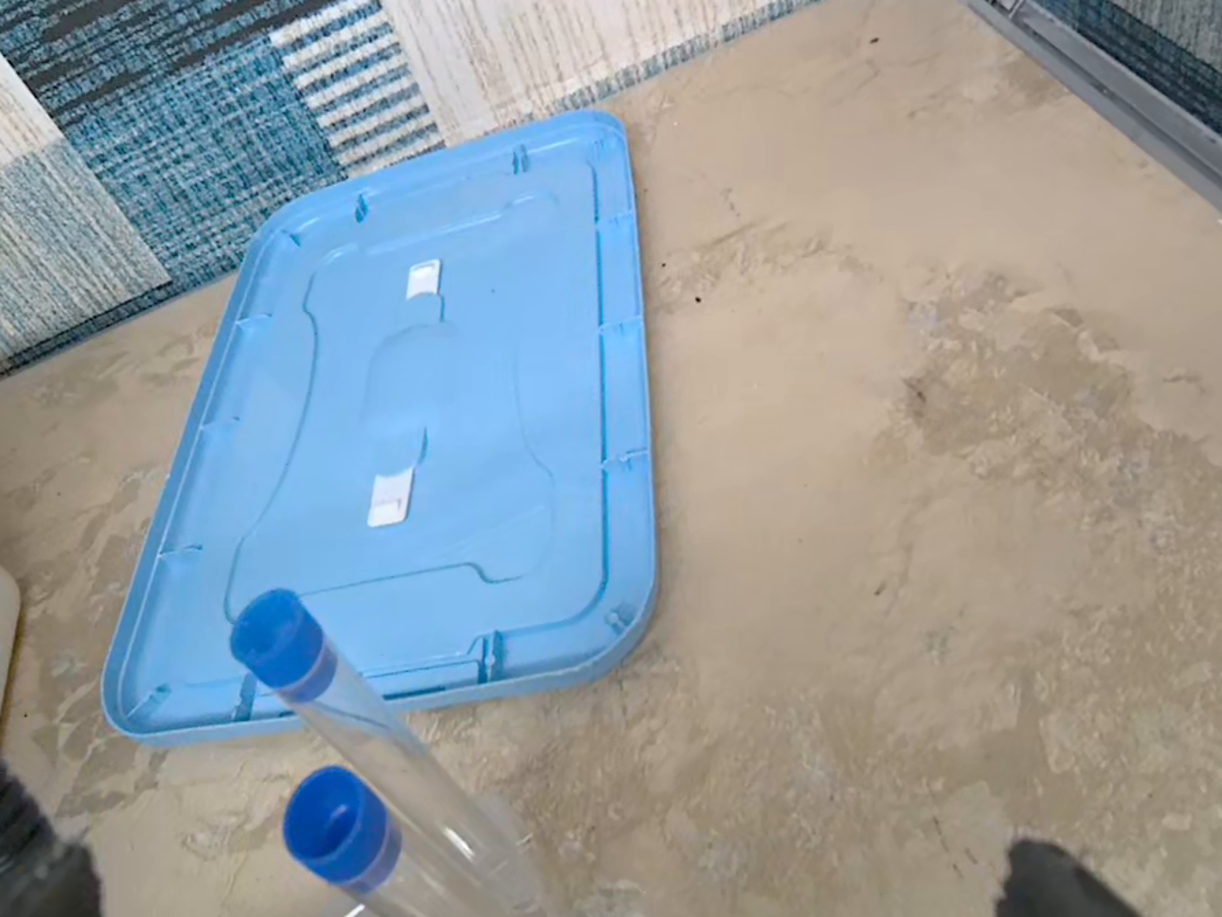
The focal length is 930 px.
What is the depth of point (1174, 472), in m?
0.314
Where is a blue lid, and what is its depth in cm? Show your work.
Position in the image: (341, 835)
Endpoints: (295, 792), (391, 871)
Size in the image = sqrt((391 - 295)**2 + (871 - 792)**2) = 124 px
Real size ~ 2.1 cm
Distance = focal length * real size / size in the image = 930 * 2.1 / 124 = 15.8 cm
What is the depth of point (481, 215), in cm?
53.3
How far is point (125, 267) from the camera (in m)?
0.629
